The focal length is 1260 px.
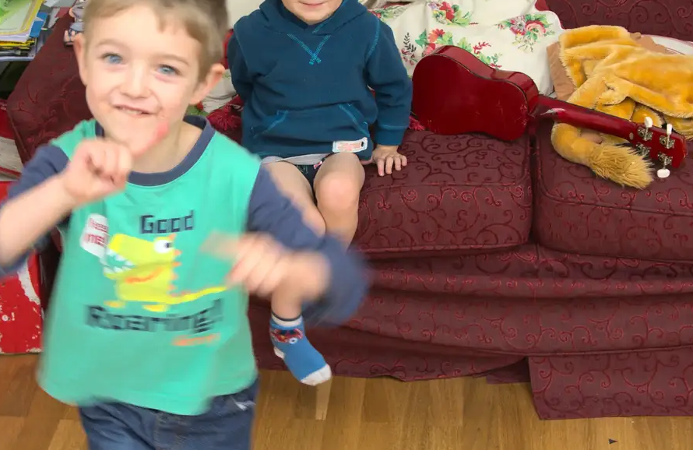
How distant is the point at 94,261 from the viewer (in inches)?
56.7

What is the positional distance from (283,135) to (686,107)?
828 millimetres

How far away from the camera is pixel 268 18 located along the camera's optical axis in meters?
2.39

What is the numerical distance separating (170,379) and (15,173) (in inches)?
46.2

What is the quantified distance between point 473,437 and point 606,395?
0.29 metres

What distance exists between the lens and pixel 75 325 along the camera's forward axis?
1.48 m

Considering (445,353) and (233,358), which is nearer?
(233,358)

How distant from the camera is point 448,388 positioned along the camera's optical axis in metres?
2.61

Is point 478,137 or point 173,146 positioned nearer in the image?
point 173,146

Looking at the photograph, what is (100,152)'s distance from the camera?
1224 millimetres

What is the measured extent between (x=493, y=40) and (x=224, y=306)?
56.4 inches

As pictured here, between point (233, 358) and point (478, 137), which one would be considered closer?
point (233, 358)

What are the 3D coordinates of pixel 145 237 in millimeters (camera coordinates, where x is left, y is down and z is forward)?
(228, 15, 1426)

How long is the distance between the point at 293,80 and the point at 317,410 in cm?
66

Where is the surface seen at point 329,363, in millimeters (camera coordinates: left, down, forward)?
(35, 289, 2629)

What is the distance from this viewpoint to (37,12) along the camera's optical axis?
2901 mm

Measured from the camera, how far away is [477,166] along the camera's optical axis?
8.05 ft

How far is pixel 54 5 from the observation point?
300cm

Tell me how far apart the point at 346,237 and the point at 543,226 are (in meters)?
0.39

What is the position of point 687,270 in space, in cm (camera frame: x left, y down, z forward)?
(-67, 9, 248)

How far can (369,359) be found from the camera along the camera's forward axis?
2.62 m
